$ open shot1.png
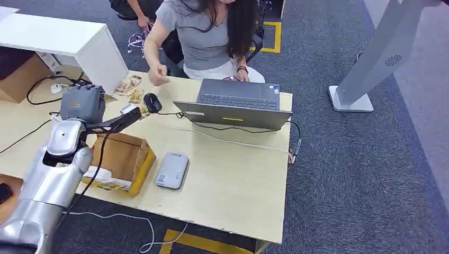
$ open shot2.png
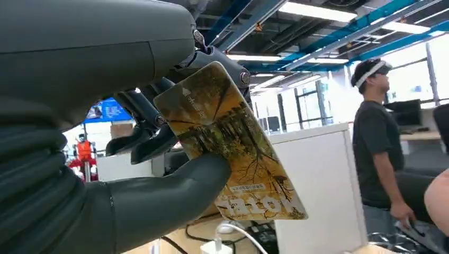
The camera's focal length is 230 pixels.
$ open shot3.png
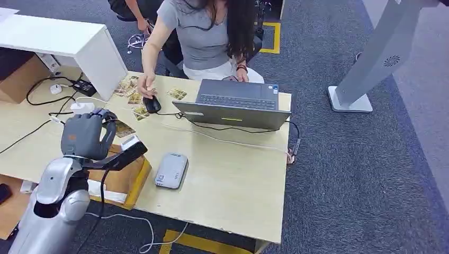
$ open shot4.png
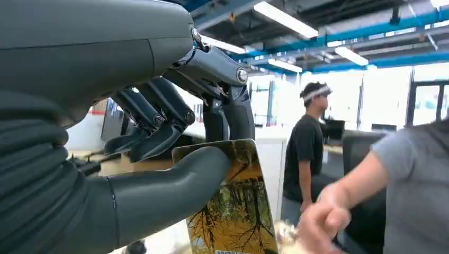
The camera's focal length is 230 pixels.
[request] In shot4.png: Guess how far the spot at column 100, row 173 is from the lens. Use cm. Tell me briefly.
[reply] Around 86 centimeters.
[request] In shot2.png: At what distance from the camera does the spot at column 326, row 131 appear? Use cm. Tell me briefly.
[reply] The spot at column 326, row 131 sits about 38 centimeters away.
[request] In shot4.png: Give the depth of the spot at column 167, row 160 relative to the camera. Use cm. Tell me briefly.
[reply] The camera is 77 centimeters from the spot at column 167, row 160.
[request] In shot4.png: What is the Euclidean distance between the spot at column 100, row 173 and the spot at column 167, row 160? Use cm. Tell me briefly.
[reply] I'd say 30 centimeters.
